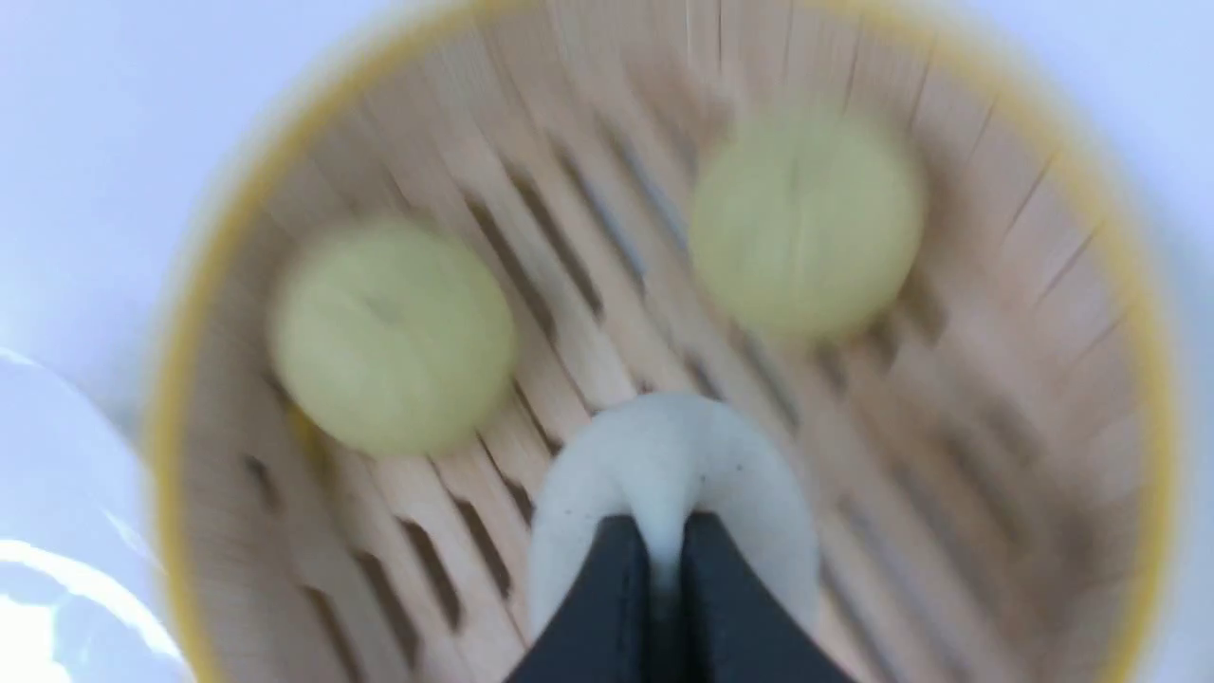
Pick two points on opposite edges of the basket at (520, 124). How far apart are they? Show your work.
Physical size ≈ 23.4 cm
Opposite edges: (170, 341), (1163, 341)
Apparent size = 1163 - 170 = 993 px
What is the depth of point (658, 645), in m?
0.101
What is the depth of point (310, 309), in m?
0.219
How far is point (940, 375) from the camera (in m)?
0.238
